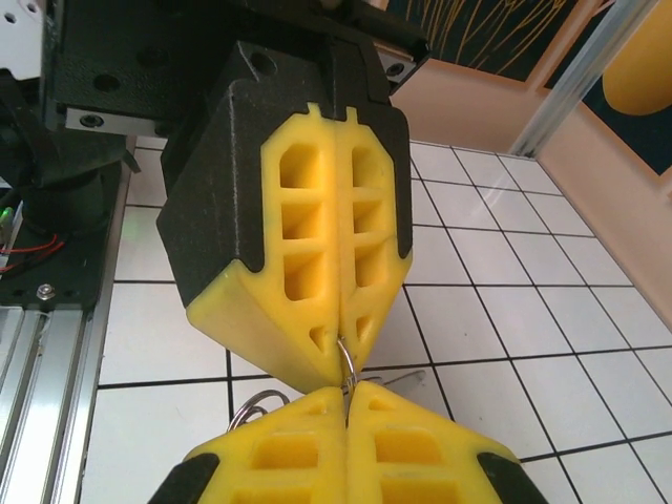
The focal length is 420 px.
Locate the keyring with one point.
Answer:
(349,368)

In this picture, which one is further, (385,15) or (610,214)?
(610,214)

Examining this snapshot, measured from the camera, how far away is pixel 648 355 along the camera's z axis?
20.70 inches

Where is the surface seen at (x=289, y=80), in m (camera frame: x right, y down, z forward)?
(-0.010, -0.040, 0.093)

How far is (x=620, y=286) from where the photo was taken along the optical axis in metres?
0.609

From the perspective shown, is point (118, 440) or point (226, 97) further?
point (118, 440)

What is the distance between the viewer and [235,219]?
8.0cm

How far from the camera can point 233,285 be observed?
82mm

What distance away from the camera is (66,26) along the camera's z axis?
0.276ft

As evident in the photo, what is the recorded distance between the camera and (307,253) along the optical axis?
0.299ft

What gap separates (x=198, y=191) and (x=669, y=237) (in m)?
0.752

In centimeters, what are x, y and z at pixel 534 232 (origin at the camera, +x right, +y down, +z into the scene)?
(30.6, -3.7, 63.4)

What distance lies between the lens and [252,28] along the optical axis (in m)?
0.095

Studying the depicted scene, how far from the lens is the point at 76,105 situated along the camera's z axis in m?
0.101

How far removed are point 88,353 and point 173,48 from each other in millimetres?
308

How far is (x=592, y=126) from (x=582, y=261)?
0.950ft

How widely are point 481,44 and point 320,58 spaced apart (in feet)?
2.280

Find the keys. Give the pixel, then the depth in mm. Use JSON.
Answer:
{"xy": [403, 378], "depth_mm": 398}

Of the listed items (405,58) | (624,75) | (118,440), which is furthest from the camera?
(624,75)
